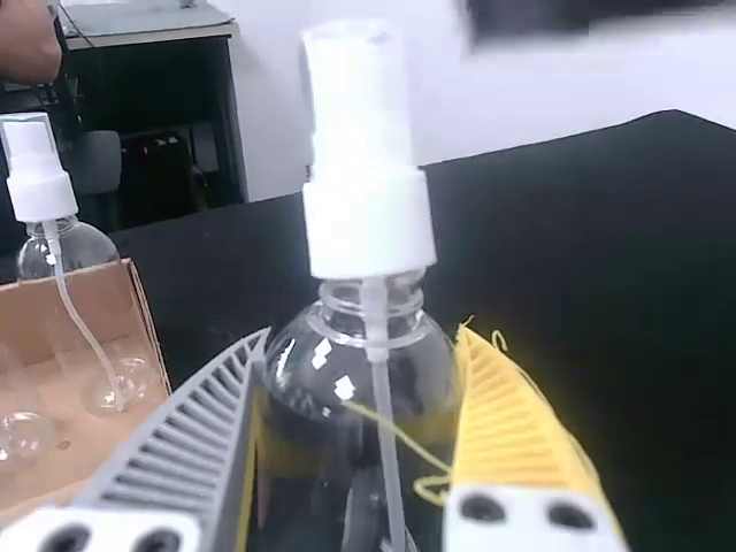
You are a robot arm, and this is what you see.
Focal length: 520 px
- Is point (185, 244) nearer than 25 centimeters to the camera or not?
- no
